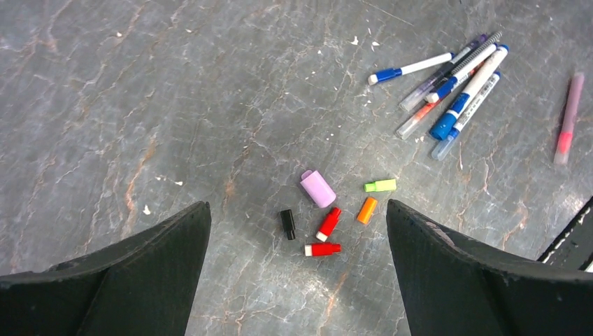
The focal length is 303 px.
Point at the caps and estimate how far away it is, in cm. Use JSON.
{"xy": [318, 190], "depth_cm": 33.6}
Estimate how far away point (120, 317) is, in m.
0.075
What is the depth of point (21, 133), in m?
0.334
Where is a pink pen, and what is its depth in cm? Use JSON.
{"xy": [568, 119], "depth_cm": 37.1}
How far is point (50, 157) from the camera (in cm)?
33.5
